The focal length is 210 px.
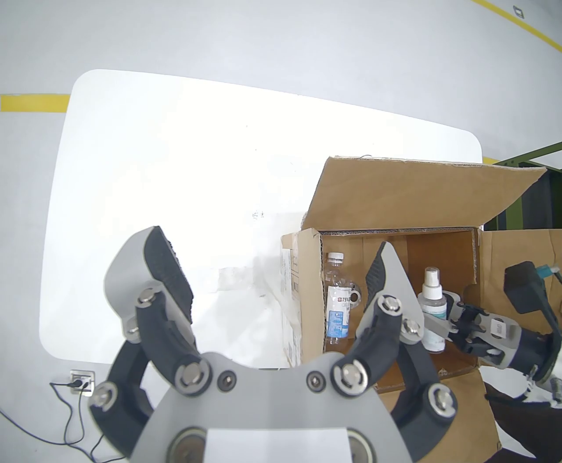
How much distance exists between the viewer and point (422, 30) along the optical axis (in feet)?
3.862

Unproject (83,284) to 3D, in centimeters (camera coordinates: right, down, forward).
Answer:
(-36.5, 9.7, 38.2)

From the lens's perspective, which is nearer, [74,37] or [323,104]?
[323,104]

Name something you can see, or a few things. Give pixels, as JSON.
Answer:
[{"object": "floor socket", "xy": [81, 381]}]

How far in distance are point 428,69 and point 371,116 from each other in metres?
1.200

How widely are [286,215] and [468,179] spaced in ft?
0.975

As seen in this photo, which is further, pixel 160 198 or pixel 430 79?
pixel 430 79

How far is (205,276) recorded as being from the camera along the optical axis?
0.420 metres

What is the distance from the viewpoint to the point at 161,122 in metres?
0.416

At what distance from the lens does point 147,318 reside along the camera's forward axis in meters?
0.078

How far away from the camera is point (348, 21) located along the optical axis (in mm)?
1039

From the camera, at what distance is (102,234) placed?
15.42 inches

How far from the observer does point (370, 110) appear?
491 mm

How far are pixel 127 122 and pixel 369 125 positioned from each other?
1.733 ft

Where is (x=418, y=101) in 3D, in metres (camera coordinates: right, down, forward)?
(0.811, -0.744, 1.116)

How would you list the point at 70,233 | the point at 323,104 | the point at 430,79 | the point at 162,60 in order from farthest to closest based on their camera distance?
the point at 430,79, the point at 162,60, the point at 323,104, the point at 70,233

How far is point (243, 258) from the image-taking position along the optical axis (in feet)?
1.421

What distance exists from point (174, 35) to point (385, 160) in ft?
3.761
